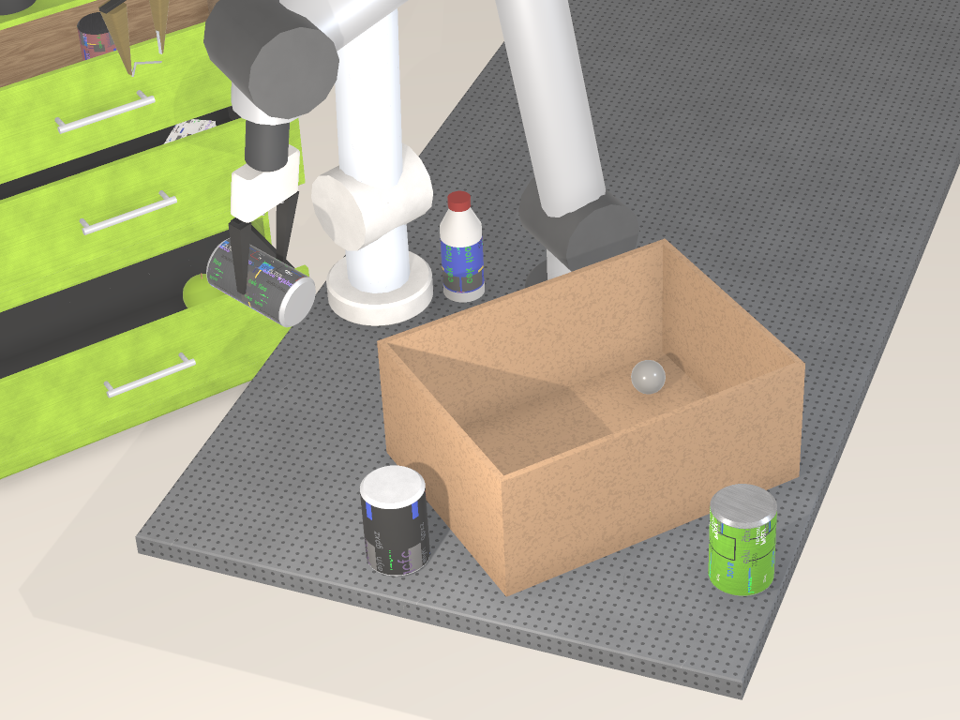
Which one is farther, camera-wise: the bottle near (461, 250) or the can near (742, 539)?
The bottle.
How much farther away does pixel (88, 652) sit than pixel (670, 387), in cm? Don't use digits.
Sixty-seven centimetres.
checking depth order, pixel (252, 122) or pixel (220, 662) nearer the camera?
Pixel (252, 122).
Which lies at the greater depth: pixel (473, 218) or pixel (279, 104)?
Pixel (473, 218).
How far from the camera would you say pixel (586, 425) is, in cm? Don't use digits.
Two hundred eighty-three centimetres.
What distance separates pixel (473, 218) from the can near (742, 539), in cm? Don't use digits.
Sixty-seven centimetres.
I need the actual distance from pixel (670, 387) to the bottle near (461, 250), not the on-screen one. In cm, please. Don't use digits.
Thirty-four centimetres.
